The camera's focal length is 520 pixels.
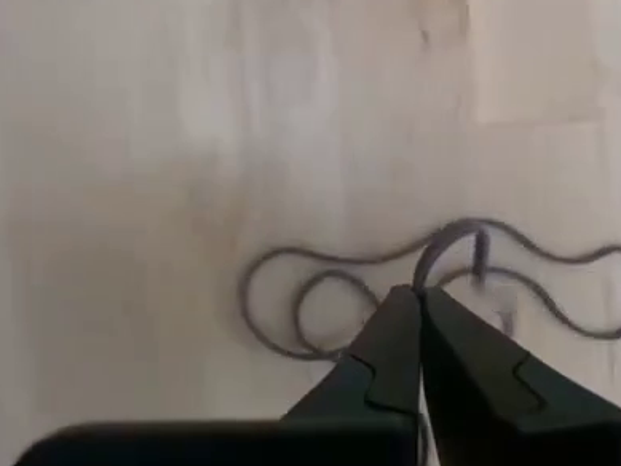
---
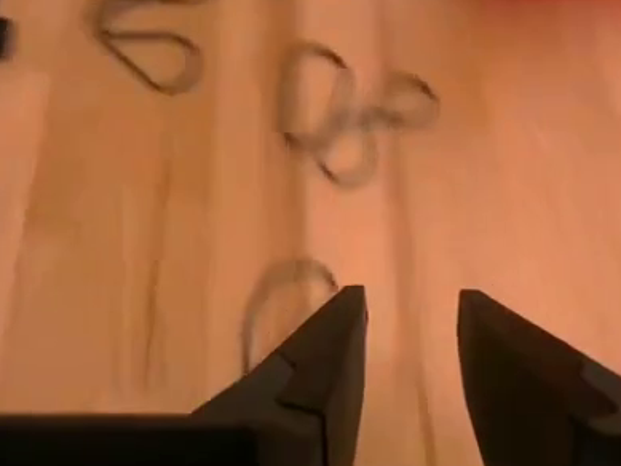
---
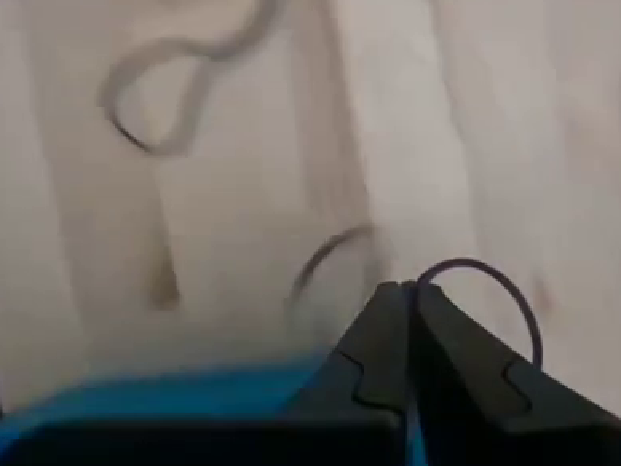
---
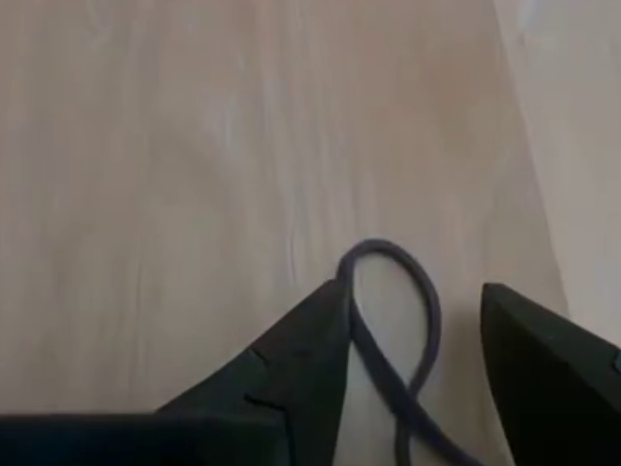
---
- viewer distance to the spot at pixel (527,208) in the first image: 16.7 centimetres
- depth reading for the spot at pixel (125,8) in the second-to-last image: 23.3 centimetres
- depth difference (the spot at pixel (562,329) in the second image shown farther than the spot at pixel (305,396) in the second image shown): 14.8 centimetres
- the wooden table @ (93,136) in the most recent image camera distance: 10.5 centimetres
